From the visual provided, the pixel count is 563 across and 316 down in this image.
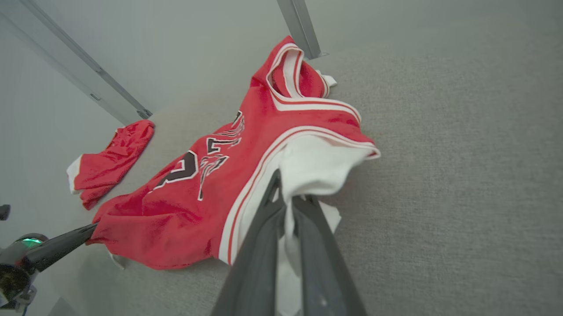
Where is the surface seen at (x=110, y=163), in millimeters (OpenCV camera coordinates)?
(-365, 14, 458)

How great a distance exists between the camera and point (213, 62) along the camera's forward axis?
2.798 feet

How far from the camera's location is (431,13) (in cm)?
52.2

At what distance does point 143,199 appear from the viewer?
27.0cm

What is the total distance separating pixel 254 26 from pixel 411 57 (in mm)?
565

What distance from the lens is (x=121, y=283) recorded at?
27.1cm

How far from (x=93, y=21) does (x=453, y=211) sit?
1.277 metres

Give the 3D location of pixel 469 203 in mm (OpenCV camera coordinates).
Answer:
(135, 33, 150)

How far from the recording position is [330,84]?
0.300 metres

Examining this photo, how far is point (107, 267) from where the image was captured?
30.0 cm

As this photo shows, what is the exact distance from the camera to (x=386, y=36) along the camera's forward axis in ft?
1.949

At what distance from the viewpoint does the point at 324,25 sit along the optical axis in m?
0.628

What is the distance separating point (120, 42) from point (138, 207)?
978mm

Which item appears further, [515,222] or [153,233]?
[153,233]

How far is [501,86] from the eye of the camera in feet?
0.634

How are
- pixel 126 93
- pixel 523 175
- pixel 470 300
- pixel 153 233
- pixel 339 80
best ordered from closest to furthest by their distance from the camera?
pixel 470 300
pixel 523 175
pixel 153 233
pixel 339 80
pixel 126 93

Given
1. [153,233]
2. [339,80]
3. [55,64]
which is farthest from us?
[55,64]

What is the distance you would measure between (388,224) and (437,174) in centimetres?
5.7

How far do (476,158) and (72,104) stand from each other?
3.947 feet

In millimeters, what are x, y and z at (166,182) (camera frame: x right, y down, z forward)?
(-137, 30, 259)

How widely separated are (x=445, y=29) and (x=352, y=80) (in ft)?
0.481

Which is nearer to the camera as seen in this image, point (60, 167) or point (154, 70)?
point (60, 167)

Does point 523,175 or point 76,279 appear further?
point 76,279
